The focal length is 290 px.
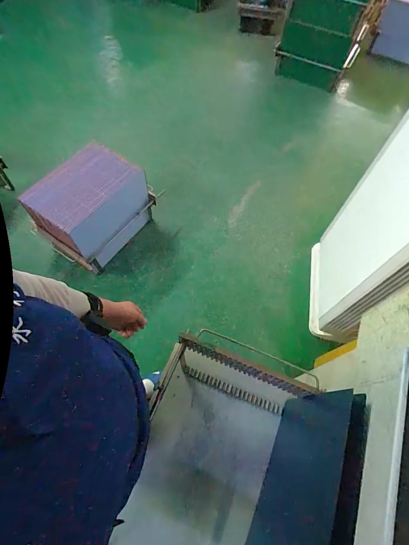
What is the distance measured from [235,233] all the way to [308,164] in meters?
0.826

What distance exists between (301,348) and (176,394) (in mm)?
856

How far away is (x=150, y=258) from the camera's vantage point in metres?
1.845

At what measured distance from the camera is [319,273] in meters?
1.804

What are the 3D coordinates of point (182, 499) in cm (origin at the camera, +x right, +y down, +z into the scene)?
(-6.3, 64.0, 82.5)

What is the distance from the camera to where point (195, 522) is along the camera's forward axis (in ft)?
2.592

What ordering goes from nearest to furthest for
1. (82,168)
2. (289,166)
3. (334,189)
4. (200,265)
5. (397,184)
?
(397,184) → (82,168) → (200,265) → (334,189) → (289,166)

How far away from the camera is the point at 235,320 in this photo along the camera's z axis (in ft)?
5.525

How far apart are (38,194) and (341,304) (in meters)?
1.545

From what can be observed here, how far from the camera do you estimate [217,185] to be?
85.58 inches

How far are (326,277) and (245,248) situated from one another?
52.9cm

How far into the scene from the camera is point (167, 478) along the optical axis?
0.854 m

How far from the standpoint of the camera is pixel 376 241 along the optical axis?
1.576 metres

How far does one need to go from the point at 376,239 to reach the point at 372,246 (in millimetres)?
44

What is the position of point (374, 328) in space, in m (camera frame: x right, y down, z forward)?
(0.384, 0.128, 0.662)

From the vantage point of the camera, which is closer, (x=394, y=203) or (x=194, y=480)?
(x=194, y=480)

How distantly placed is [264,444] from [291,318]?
897 mm

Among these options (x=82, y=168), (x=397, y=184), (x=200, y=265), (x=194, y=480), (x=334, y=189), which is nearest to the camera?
(x=194, y=480)

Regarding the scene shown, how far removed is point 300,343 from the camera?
1.580m

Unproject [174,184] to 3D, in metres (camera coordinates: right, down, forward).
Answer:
(-0.226, -0.659, 2.187)

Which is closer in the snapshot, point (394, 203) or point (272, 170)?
point (394, 203)

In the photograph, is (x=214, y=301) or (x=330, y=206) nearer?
(x=214, y=301)

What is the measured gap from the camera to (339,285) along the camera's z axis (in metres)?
1.729
